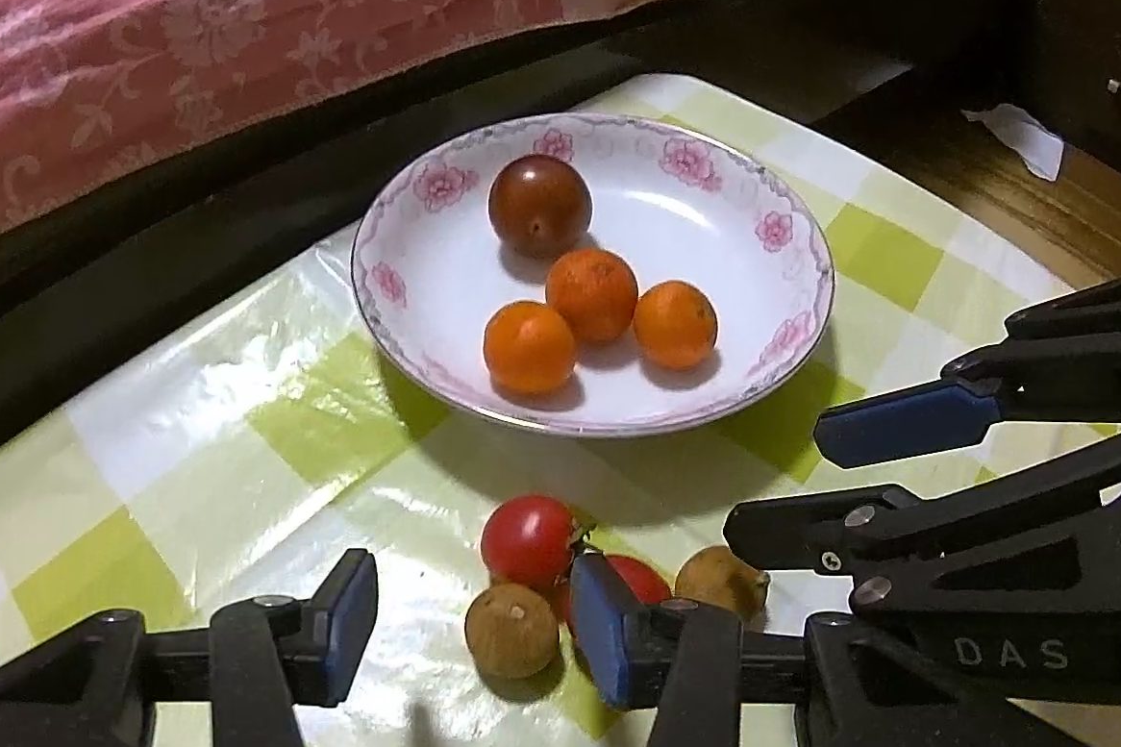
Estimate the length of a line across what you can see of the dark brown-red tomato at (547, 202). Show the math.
Actual size ≈ 4.2 cm
Edge pixels: (495, 233), (584, 181)
Apparent size = sqrt((584 - 495)^2 + (233 - 181)^2) = 103 px
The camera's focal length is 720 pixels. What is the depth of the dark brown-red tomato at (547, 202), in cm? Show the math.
Depth = focal length * actual size / apparent size = 720 * 4.2 / 103 = 29.4 cm
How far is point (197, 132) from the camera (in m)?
0.265
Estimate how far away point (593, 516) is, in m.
0.227
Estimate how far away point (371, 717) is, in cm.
18.8
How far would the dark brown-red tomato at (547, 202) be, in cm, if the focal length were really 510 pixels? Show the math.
Depth = focal length * actual size / apparent size = 510 * 4.2 / 103 = 20.8 cm
